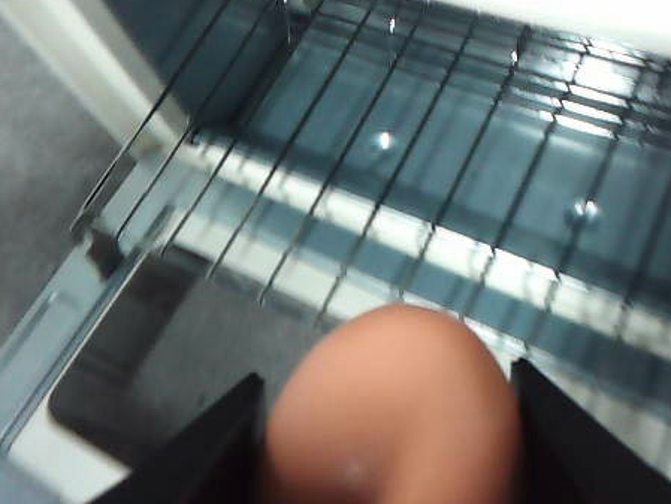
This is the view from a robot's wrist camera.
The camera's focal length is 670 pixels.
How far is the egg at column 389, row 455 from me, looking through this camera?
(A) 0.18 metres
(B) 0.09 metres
B
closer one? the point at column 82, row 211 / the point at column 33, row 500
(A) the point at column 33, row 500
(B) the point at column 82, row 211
A
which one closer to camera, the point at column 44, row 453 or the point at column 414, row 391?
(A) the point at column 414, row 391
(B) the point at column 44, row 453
A
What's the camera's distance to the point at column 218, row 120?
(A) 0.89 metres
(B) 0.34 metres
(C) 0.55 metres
B
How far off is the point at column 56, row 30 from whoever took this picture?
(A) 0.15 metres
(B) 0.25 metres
B
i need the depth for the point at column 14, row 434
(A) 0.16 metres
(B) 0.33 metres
B
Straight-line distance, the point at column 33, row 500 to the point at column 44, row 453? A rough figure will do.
0.02 metres
